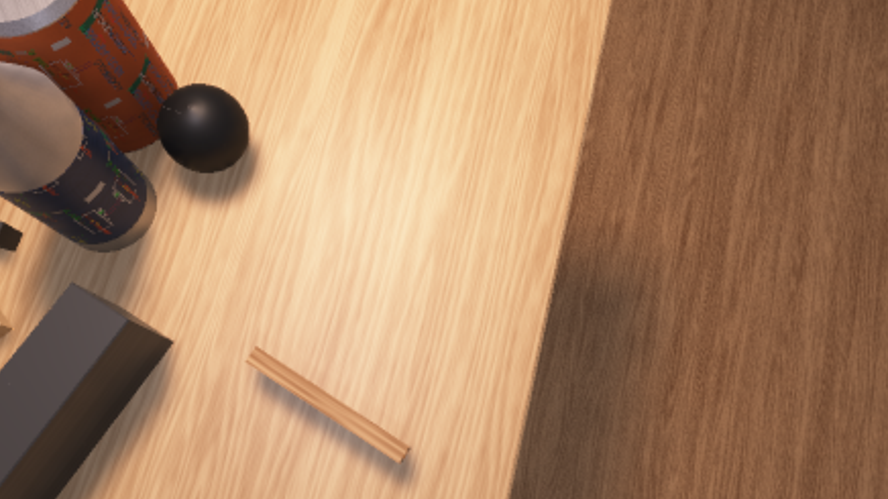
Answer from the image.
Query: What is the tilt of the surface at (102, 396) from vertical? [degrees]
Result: 0 degrees
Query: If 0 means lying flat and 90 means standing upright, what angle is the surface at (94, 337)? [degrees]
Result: 0 degrees
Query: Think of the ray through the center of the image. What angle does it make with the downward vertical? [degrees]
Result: 18 degrees
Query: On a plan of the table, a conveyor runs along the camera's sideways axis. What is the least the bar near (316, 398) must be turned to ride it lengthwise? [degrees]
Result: 33 degrees
